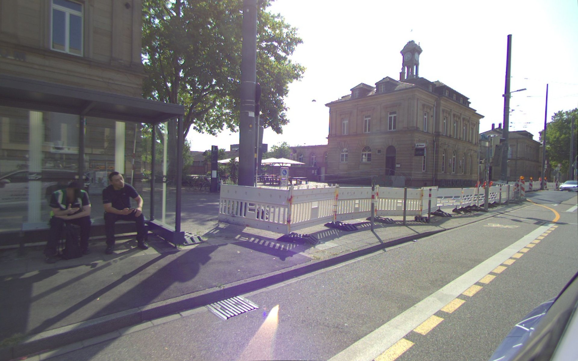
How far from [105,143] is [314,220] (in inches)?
404

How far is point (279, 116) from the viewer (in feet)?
76.4

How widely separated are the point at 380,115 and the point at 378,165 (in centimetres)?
556

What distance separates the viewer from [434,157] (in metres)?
34.8

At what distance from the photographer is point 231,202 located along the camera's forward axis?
7.31 metres

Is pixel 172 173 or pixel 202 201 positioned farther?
pixel 172 173

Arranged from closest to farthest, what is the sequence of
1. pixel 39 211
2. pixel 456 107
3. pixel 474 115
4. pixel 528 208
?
1. pixel 39 211
2. pixel 528 208
3. pixel 456 107
4. pixel 474 115

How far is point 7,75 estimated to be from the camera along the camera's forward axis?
12.2 feet

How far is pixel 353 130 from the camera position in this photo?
124 feet

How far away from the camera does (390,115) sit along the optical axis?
34.1 meters

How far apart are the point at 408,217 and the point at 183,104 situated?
8.68 meters

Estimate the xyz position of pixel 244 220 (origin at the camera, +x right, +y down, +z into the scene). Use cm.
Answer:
(-96, 100, 711)

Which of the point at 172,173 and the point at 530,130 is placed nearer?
the point at 172,173

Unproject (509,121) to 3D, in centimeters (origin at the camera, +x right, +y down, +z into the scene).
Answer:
(1951, -459, 2595)

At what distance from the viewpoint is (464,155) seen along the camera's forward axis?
39.7 metres

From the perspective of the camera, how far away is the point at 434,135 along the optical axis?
34.7 m

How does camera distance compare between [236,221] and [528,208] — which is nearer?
[236,221]

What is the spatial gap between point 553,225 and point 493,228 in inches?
90.2

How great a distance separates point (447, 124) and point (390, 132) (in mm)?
8475

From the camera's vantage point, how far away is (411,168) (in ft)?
105

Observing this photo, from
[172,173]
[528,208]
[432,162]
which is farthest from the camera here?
[432,162]

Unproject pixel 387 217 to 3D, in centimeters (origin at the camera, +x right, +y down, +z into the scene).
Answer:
(325, 122, 945)

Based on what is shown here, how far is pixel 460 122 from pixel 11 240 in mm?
43865
